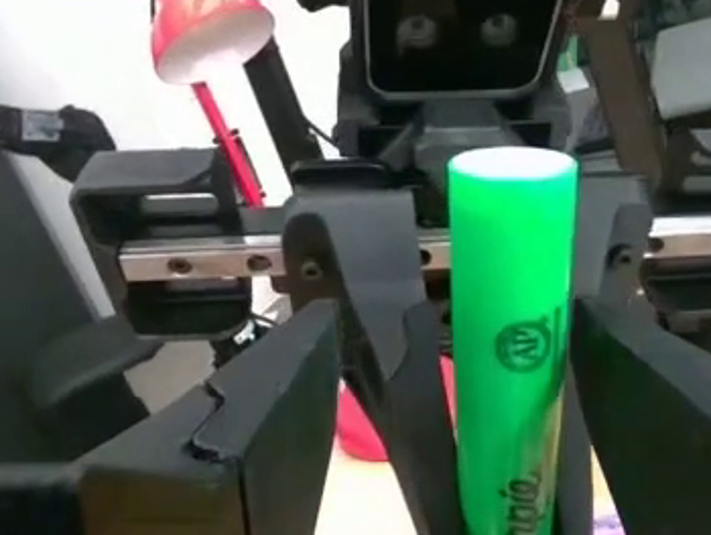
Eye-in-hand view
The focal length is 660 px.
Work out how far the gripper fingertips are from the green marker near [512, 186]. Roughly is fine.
Close to 3 cm.
